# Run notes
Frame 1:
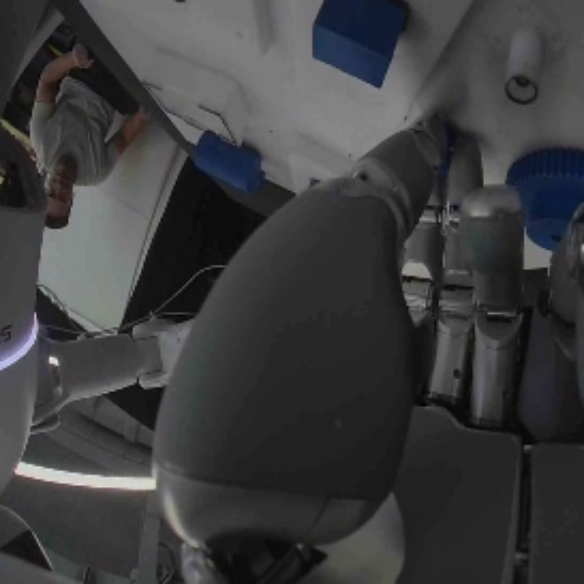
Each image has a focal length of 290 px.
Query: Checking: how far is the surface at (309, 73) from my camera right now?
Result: approximately 11.0 cm
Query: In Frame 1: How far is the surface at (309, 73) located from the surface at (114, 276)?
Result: approximately 174.8 cm
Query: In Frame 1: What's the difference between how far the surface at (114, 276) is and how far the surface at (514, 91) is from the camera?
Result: approximately 148.2 cm
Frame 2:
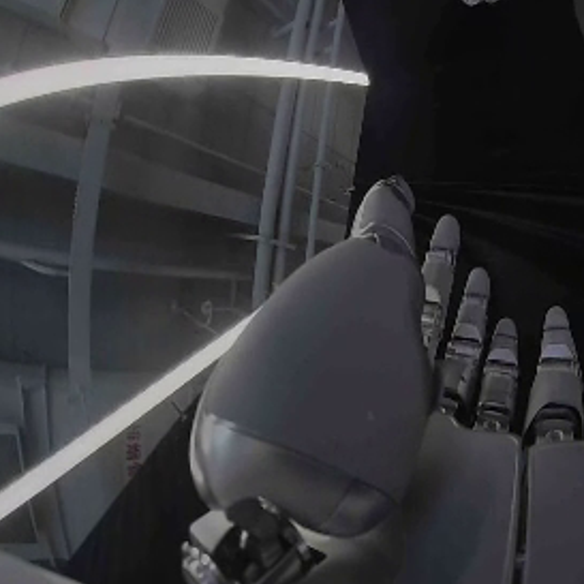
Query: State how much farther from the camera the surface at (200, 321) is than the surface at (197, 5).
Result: approximately 69.1 cm
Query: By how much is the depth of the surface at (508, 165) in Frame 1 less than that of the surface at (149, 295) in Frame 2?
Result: 212.0 cm
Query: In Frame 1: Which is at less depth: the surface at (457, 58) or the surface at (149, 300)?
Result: the surface at (457, 58)
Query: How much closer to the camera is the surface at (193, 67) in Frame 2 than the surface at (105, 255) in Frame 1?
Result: 23.8 cm
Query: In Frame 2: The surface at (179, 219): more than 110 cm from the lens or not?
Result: yes
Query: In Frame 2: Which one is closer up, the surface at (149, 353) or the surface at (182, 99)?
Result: the surface at (182, 99)
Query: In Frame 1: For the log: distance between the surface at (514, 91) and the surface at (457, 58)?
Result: approximately 2.7 cm
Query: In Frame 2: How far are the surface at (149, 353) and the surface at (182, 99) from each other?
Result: approximately 161.8 cm
